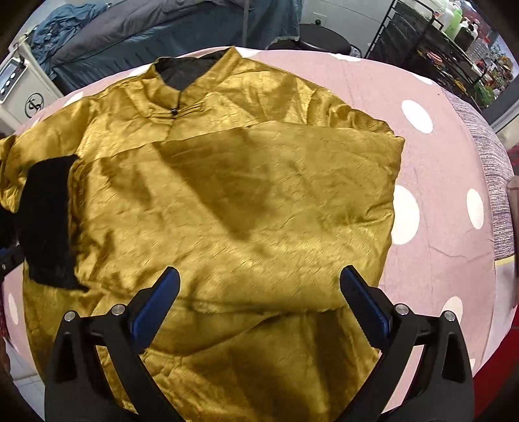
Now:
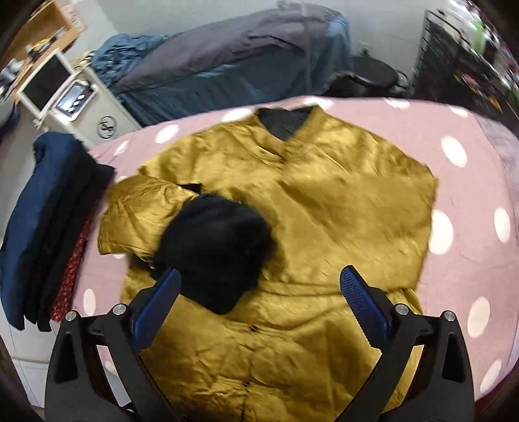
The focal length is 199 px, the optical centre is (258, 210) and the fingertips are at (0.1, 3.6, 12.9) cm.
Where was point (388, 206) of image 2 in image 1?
[326, 176]
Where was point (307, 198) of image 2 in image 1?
[190, 166]
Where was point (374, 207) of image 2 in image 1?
[301, 176]
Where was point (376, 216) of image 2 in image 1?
[306, 191]
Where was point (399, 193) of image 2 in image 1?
[343, 156]
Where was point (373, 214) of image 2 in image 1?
[299, 187]
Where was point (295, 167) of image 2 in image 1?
[188, 122]
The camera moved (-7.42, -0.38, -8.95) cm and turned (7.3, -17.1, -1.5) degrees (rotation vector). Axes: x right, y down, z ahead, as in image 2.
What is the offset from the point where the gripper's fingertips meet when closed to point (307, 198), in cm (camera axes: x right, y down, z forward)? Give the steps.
Same point in image 1: (190, 166)
Lens distortion: small
Without the rotation = (190, 166) rotated by (-7.3, 17.1, 1.5) degrees = (253, 193)
Parallax in x = 253 − 307 = -54 px
Pixels from centre = 253 − 258 = -5 px
Depth = (focal length × move right − pixels from centre × move ahead) ÷ parallax = (199 × (-7.42) − (-5) × (-8.95)) ÷ (-54) = (-1476.58 − 44.75) ÷ (-54) = -1521.33 ÷ (-54) = 28.2 cm
Right of the camera = (x − centre x) × depth ÷ focal length = (307 − 258) × 28.2 ÷ 199 = 6.9 cm
Down from the camera = (y − centre y) × depth ÷ focal length = (198 − 210) × 28.2 ÷ 199 = -1.7 cm
From the fingertips = (right, down, depth) − fingertips = (6.9, -1.7, 28.2) − (0.1, 3.6, 12.9) = (6.8, -5.3, 15.3) cm
Between the fingers? no
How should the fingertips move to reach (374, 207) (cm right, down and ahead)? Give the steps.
Same point in image 1: (301, 176)
Lens distortion: too large to triangulate
Estimated depth ≈ 23.1 cm
Right of the camera ≈ 15.2 cm
Down from the camera ≈ -0.4 cm
From the fingertips = (right, down, depth) − fingertips = (15.2, -0.4, 23.1) − (0.1, 3.6, 12.9) = (15.1, -4.0, 10.2) cm
Between the fingers? no
